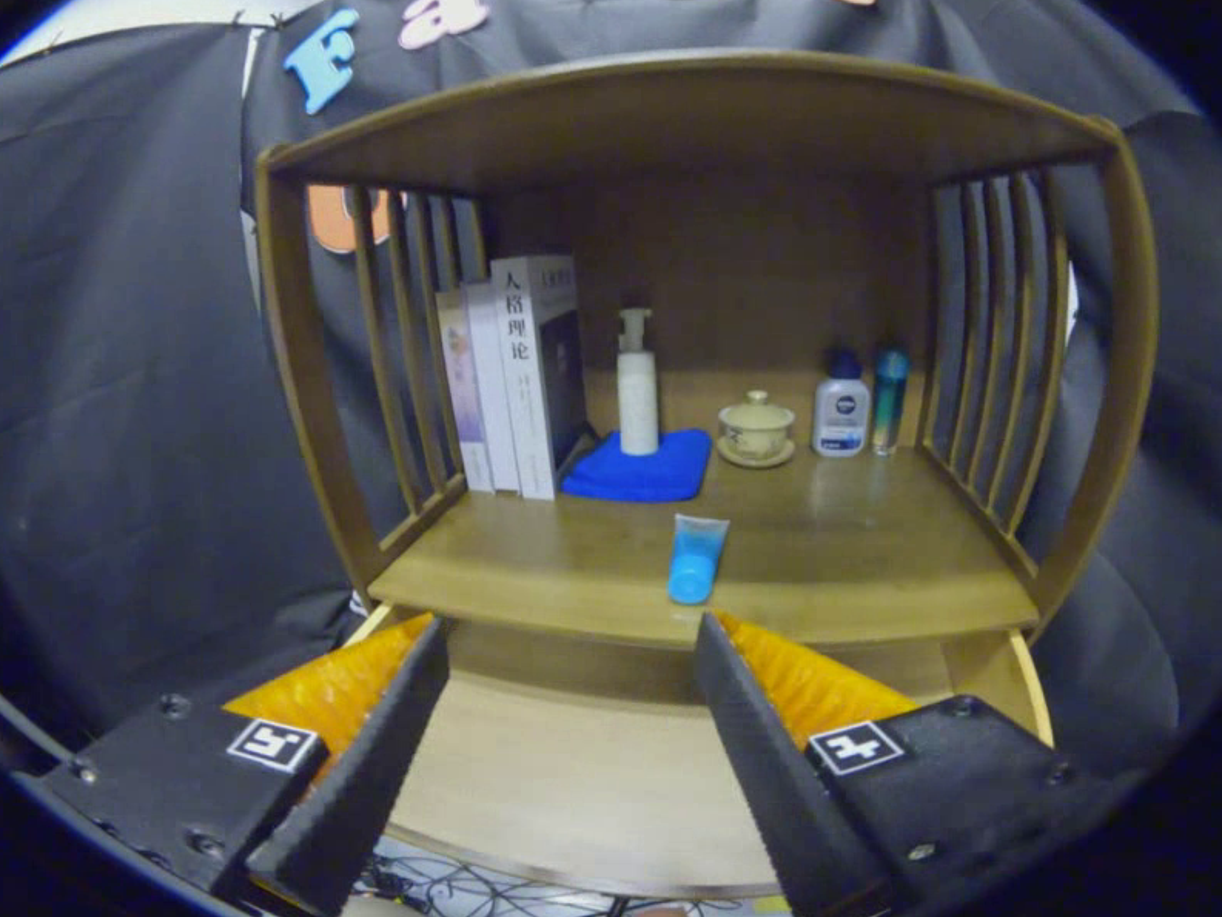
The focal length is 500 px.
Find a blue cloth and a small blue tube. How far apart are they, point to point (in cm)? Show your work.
Blue cloth: pixel (614, 476), depth ~ 49.9 cm
Small blue tube: pixel (697, 530), depth ~ 35.5 cm
Gap in the image plane ~ 6.2 cm
Depth gap = 49.9 - 35.5 = 14.4 cm
Distance = sqrt(gap in the image plane**2 + depth gap**2) = sqrt(6.2**2 + 14.4**2) = 15.7 cm
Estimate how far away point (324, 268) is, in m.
0.89
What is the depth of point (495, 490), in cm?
52.4
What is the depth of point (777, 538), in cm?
38.8
